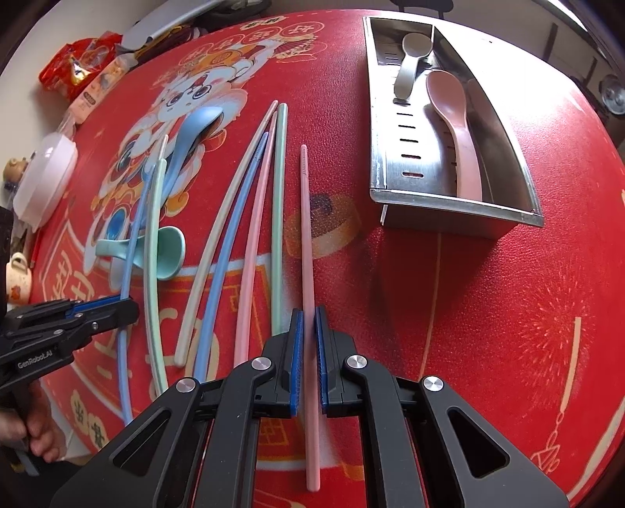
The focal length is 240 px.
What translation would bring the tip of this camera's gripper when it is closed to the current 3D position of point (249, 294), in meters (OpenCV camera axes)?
(-0.035, -0.016, 0.006)

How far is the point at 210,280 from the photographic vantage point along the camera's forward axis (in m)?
0.147

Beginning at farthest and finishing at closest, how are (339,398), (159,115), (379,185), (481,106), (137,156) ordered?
(159,115), (137,156), (481,106), (379,185), (339,398)

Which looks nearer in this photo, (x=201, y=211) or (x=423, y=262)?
(x=423, y=262)

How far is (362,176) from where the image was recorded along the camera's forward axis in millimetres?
148

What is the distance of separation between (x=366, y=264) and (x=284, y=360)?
0.072 m

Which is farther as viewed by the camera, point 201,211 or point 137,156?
point 137,156

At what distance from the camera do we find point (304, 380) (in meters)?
0.119

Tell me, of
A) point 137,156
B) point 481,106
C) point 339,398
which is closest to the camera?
point 339,398

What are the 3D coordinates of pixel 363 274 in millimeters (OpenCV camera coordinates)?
(30, 8, 130)

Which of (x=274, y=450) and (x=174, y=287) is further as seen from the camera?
(x=174, y=287)

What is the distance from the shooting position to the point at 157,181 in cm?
15.2

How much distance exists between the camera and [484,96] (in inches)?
4.29

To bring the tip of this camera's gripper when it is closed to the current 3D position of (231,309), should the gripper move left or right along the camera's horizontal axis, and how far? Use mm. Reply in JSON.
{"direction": "left", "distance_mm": 47}

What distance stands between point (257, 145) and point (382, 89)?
12.5 cm

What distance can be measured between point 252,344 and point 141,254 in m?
0.110

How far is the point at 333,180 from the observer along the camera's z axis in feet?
0.496

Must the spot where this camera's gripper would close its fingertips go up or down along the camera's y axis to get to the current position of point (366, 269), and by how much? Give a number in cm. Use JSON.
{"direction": "up", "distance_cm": 3.1}

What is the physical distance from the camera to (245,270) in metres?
0.138

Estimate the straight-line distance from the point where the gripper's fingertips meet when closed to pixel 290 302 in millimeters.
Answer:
17

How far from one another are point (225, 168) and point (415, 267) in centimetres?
15.4

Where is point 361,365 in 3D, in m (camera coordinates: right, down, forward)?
(0.018, 0.036, 0.075)

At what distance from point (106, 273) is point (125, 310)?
78 millimetres

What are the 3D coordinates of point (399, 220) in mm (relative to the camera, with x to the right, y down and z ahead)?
(49, -21, 123)

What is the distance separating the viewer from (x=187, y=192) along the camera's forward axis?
6.89 inches

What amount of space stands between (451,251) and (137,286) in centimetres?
22.7

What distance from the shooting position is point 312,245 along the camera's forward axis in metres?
0.141
